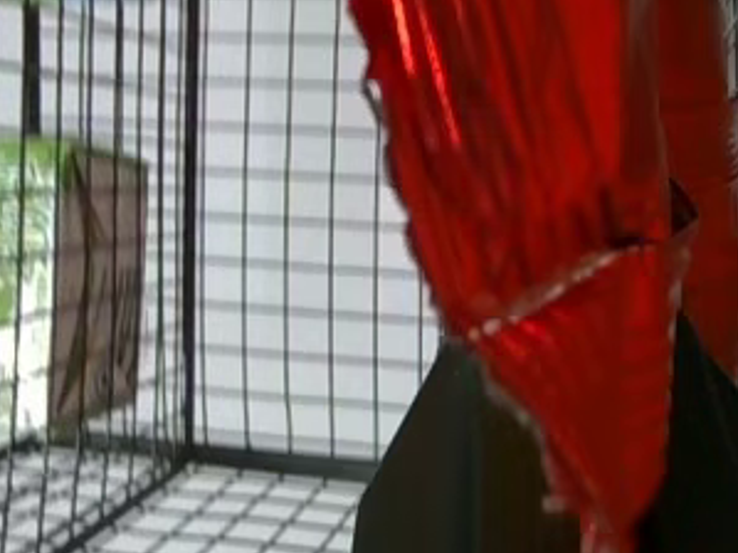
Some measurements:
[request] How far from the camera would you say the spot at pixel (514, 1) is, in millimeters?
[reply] 60 mm
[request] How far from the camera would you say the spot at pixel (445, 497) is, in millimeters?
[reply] 67 mm
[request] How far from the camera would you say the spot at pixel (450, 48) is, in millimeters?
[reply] 60 mm
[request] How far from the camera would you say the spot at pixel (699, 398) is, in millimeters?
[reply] 72 mm
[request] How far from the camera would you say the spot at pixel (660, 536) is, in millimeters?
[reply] 66 mm
